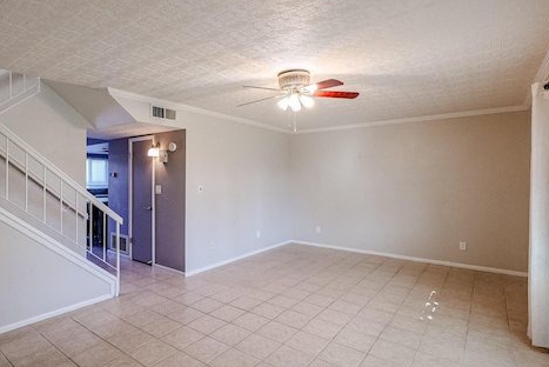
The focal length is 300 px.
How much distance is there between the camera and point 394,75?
339 cm

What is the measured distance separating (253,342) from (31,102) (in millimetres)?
4170

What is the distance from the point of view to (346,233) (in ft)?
21.3

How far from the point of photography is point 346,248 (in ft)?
21.4

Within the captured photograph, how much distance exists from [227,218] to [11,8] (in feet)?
13.6

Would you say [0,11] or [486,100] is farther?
[486,100]

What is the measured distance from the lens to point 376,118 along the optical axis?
18.7 feet

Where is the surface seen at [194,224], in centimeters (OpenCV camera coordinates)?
(-133, 66, 483)

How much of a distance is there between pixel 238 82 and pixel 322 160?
11.9 ft

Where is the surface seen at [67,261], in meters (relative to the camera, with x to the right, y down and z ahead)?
(-2.40, 0.90, 3.26)

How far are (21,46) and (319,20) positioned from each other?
8.11ft

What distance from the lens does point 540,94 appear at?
308 centimetres

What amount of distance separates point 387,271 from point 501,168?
94.8 inches

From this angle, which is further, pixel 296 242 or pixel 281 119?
pixel 296 242

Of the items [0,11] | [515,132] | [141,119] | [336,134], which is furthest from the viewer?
[336,134]

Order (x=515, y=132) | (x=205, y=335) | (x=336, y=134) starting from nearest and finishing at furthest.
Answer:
(x=205, y=335), (x=515, y=132), (x=336, y=134)

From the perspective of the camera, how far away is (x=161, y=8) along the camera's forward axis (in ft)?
6.23

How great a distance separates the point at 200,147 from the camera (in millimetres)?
4887

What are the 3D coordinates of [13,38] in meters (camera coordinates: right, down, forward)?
(-2.11, -1.17, 2.20)

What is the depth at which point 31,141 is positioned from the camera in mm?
3791

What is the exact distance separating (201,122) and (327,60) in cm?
263

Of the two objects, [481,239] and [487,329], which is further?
[481,239]

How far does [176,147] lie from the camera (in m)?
4.77
